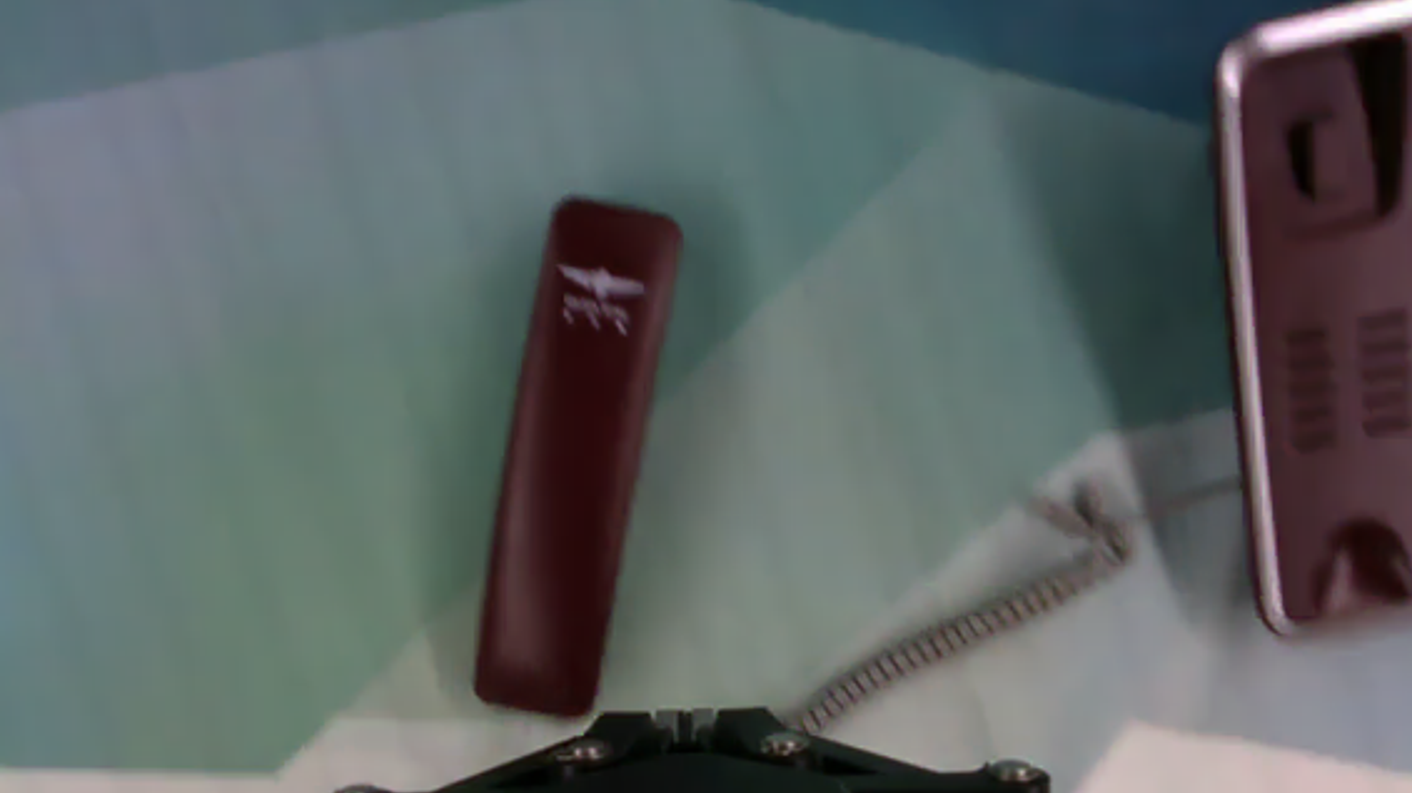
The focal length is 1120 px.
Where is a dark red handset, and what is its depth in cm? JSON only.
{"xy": [609, 268], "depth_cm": 39.7}
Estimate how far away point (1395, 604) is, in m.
0.380
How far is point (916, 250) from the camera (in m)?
0.429
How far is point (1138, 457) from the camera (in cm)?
43.2
